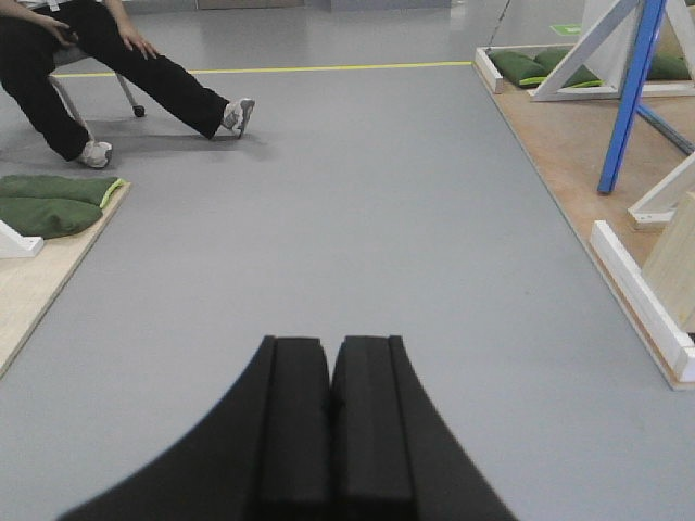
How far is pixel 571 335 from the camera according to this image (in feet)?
4.316

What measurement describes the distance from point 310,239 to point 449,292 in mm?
483

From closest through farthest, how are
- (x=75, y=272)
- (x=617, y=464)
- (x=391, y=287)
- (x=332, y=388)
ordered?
(x=332, y=388) → (x=617, y=464) → (x=391, y=287) → (x=75, y=272)

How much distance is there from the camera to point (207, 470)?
0.091m

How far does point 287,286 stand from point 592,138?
1449 mm

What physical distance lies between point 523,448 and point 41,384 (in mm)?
1078

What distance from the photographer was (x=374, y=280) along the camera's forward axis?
1.521 m

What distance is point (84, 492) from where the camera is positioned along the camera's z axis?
1.033 metres

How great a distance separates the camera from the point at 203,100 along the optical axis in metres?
2.240

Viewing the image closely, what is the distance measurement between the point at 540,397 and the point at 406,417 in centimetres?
117.9

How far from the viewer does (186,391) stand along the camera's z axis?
122.3 centimetres

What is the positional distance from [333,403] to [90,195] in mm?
1985

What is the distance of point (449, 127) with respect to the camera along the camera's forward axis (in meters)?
2.372

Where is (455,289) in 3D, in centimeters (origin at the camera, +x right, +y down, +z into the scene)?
(33.4, 14.7, 147.8)

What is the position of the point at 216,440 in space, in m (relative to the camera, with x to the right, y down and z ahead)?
(-0.022, 0.038, 0.100)

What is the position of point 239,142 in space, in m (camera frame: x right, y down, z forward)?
(-0.414, -0.410, 2.358)

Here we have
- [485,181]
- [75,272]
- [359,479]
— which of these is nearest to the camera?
[359,479]

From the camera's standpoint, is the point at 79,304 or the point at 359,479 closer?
the point at 359,479

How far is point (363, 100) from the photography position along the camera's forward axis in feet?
8.876

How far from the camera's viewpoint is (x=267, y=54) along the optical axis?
343.8cm

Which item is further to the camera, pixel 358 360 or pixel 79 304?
pixel 79 304

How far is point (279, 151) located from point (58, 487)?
4.963 feet

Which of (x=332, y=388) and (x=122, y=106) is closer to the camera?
(x=332, y=388)
